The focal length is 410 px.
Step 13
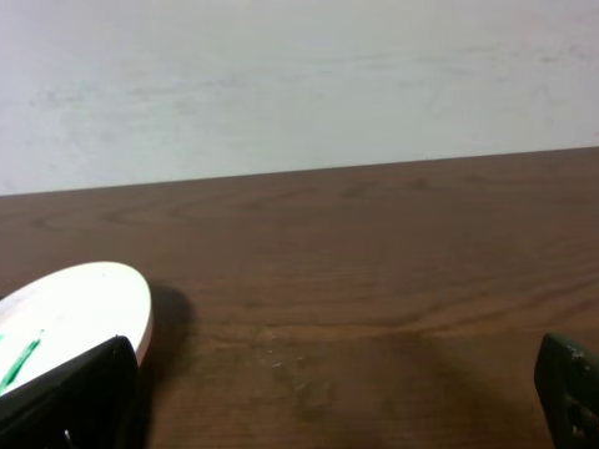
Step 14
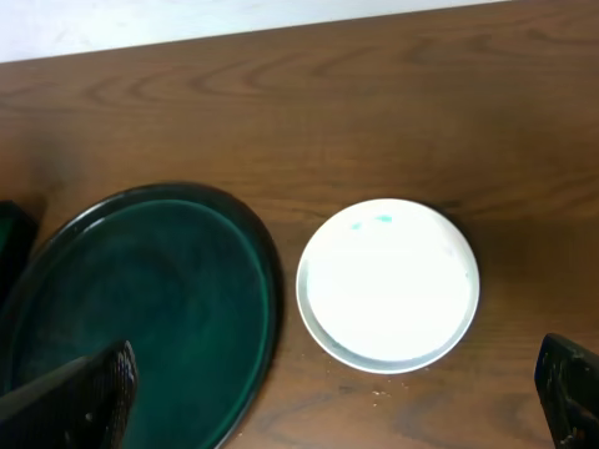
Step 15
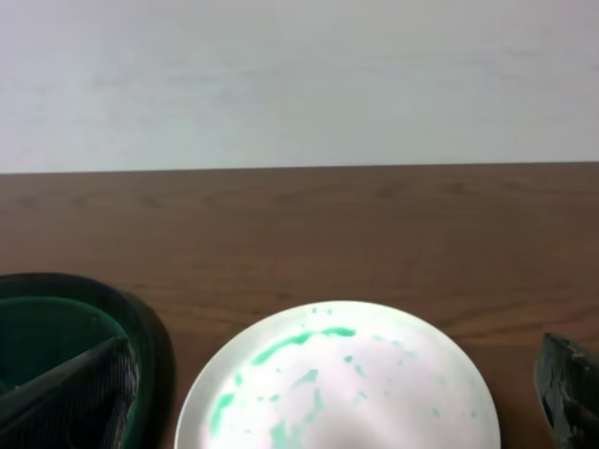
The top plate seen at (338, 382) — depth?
27.5 cm.
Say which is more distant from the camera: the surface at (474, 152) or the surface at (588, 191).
The surface at (474, 152).
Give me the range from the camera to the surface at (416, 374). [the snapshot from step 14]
38.9 cm.
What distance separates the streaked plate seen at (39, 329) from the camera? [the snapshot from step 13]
35.3 cm.
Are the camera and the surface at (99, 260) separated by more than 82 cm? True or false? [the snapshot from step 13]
False.
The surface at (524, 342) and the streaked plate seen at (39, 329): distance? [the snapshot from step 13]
39.1 cm.
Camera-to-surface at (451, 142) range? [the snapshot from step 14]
48.6 cm.
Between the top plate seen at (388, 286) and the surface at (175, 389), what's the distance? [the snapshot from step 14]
25.3 cm.
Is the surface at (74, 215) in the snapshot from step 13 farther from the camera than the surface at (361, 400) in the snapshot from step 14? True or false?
True.
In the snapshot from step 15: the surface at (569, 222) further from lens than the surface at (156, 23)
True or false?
False.
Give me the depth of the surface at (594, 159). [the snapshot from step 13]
53.2 cm.
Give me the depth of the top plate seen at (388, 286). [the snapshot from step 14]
42.3 cm.
